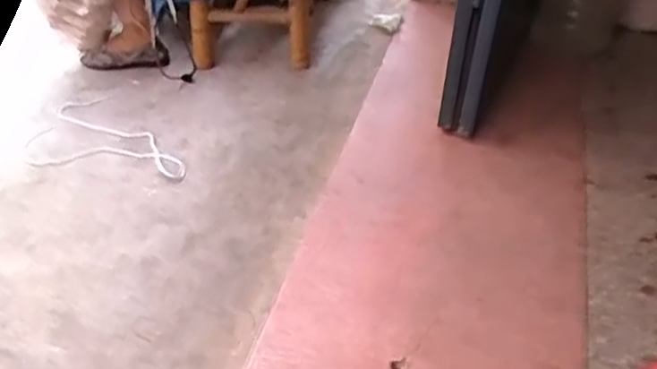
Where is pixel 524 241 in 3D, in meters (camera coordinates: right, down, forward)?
(0.374, 0.109, 1.288)

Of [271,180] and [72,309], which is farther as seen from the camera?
[271,180]

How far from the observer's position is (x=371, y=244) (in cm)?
124.9

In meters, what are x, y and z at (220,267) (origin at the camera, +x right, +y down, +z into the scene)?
(-0.196, 0.150, 1.223)

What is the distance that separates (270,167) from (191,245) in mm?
259

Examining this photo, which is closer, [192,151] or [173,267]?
[173,267]

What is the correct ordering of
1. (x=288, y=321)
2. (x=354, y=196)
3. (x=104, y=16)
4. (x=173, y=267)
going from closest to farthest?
1. (x=288, y=321)
2. (x=173, y=267)
3. (x=354, y=196)
4. (x=104, y=16)

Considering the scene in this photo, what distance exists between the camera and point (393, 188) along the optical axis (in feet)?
4.59

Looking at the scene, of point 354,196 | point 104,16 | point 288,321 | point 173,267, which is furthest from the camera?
point 104,16

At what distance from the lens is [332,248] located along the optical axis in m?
1.23

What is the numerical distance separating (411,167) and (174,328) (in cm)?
60.7

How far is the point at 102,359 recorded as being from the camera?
1064 mm

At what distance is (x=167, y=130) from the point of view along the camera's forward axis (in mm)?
1525

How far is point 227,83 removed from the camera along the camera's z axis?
5.574 feet

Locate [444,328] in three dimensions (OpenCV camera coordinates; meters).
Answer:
(0.189, 0.235, 1.100)

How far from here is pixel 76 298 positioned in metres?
1.15

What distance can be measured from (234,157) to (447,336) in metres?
0.64

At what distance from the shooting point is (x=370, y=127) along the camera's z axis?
5.029 ft

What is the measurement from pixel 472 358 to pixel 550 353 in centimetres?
14.0

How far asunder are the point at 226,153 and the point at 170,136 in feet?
0.45

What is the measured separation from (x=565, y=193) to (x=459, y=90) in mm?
314

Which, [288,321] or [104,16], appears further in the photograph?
[104,16]

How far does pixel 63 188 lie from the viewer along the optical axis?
4.641 feet
